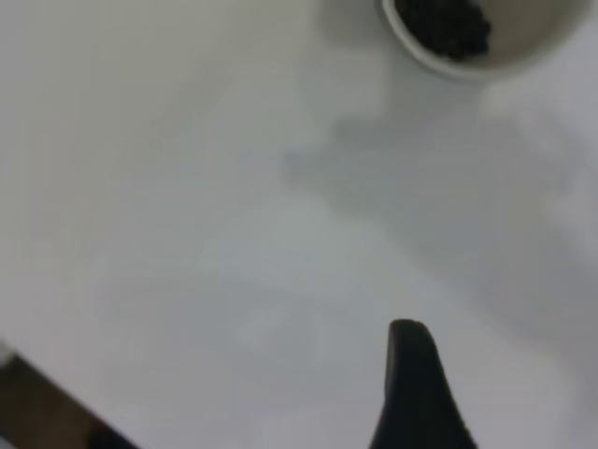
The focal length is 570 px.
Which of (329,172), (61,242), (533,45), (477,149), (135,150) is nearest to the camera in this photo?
(533,45)

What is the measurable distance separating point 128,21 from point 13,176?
141 mm

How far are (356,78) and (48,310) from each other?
28.7 centimetres

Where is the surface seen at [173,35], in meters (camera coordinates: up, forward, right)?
(0.117, 0.344, -0.079)

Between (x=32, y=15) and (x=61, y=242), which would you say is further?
(x=61, y=242)

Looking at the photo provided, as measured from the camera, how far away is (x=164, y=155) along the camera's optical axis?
371 mm

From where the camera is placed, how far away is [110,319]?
1.395 feet

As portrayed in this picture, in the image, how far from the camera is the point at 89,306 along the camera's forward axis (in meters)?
0.425

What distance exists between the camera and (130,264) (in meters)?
0.405

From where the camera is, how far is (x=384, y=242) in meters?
0.359

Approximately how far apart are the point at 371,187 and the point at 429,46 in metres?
0.087

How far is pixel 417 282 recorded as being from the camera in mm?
364

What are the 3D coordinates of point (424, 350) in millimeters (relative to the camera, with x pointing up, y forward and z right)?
(-23, 109, 23)

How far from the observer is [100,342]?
435mm

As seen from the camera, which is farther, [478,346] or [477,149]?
[478,346]

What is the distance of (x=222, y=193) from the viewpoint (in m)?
0.371

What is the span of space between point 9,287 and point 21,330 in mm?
37
